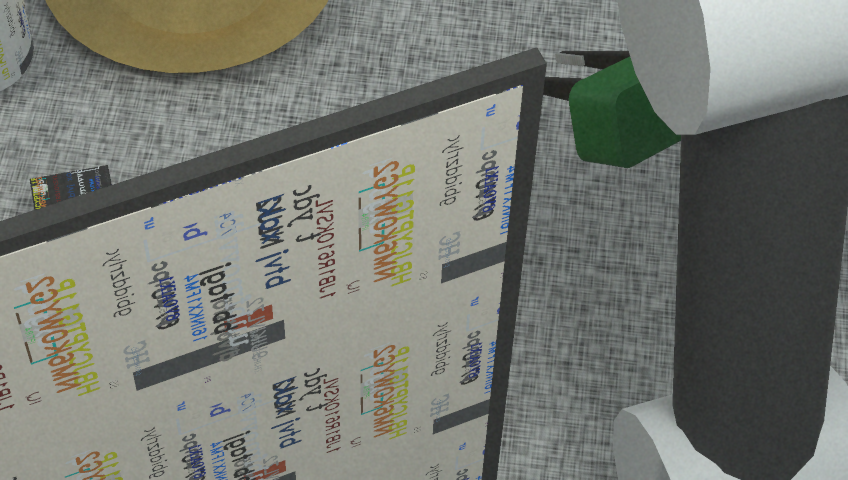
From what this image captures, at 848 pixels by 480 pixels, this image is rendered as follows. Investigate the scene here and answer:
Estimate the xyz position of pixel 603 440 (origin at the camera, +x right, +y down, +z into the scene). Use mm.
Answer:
(104, 116, 1084)

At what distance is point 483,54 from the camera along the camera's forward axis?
1.24 meters

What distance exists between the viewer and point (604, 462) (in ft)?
3.53

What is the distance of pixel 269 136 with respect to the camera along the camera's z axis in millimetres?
643

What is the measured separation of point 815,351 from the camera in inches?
32.76

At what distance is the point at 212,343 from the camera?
0.72 meters

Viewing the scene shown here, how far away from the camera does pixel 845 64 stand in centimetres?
71.1

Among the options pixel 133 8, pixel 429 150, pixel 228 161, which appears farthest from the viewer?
pixel 133 8

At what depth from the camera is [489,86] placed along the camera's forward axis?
2.172 ft

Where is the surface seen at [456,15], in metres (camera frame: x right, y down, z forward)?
(0.022, -0.151, 1.262)

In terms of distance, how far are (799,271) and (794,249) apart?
14mm

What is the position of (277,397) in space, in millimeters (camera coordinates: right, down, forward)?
(-61, 65, 776)

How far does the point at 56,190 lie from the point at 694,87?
0.53 m

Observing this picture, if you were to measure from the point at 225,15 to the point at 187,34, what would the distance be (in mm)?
30

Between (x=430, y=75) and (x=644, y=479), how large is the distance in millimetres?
405

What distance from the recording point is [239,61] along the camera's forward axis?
1.22m

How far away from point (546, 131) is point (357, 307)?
486mm

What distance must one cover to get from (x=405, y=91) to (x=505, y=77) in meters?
0.04

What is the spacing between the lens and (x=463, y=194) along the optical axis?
71.1 centimetres

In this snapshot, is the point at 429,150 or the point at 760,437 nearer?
the point at 429,150

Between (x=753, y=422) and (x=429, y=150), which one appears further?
(x=753, y=422)

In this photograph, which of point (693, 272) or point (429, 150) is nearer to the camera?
point (429, 150)

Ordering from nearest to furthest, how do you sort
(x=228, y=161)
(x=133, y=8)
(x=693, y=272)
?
1. (x=228, y=161)
2. (x=693, y=272)
3. (x=133, y=8)
